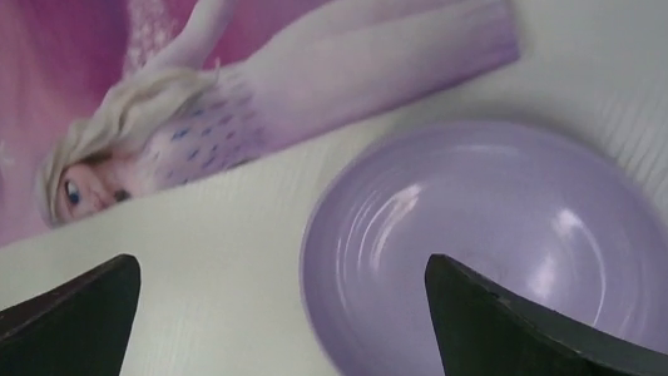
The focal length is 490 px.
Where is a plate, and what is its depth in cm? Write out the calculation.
Position in the image: (506, 197)
Opposite edges: (316, 333), (644, 200)
Size in the image = sqrt((644 - 316)^2 + (333 - 200)^2) = 354 px
Actual size: about 20.8 cm
Distance = focal length * actual size / size in the image = 490 * 20.8 / 354 = 28.8 cm
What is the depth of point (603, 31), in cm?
22.8
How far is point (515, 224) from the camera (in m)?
0.269
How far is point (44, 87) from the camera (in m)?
0.367
